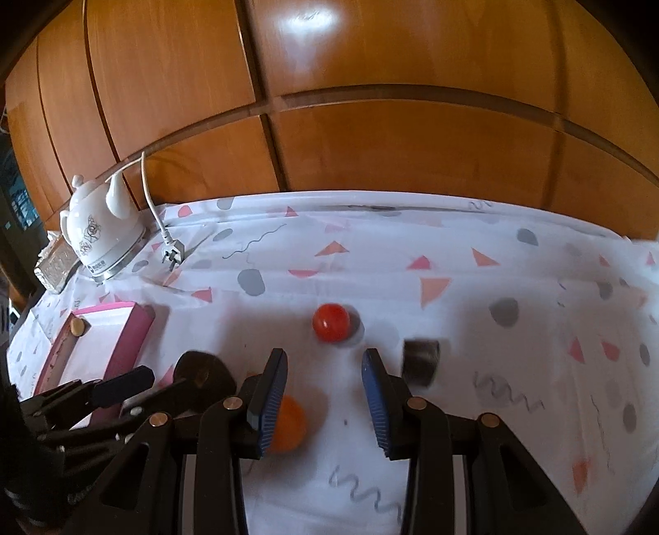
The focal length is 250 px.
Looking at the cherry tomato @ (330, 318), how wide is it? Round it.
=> about 3 cm
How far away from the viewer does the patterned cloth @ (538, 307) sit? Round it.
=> about 17 cm
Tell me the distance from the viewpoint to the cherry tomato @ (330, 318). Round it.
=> about 19 cm
